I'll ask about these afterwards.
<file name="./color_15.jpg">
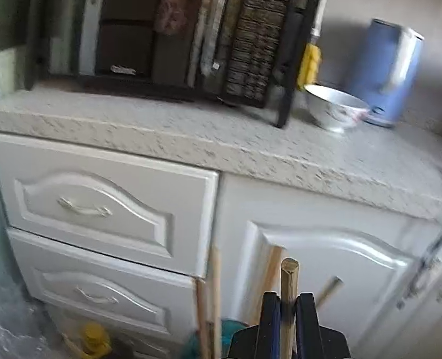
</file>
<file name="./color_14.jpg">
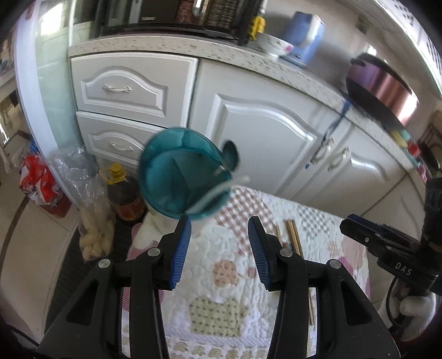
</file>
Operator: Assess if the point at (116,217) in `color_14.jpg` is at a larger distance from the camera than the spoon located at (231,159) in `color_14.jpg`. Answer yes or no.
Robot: yes
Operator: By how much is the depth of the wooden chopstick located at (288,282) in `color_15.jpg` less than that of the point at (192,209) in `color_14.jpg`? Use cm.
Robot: 11.2cm
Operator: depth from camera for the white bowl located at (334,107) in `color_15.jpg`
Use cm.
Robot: roughly 52.5cm
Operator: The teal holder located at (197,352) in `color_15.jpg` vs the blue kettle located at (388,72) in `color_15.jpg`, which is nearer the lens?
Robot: the teal holder
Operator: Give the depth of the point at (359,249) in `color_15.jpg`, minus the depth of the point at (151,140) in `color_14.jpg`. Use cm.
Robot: 31.1cm
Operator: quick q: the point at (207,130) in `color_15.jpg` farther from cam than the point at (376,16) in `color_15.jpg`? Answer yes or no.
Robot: no
